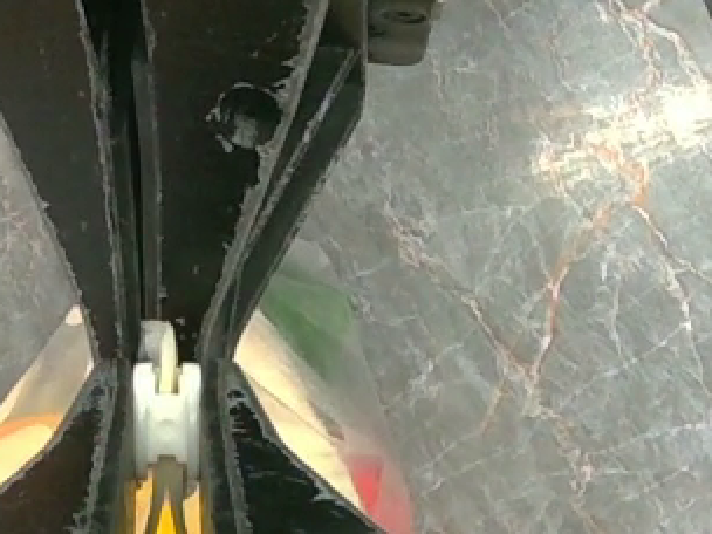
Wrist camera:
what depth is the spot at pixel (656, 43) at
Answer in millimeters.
Approximately 369 millimeters.

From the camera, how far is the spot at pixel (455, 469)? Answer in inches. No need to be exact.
15 inches.

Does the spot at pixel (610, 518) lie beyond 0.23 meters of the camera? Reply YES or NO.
YES

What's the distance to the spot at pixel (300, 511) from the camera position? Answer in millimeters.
Estimated at 90 millimeters.

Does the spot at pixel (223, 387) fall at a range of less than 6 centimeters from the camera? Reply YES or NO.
NO

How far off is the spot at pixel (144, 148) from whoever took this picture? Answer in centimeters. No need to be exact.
It's roughly 13 centimeters from the lens.

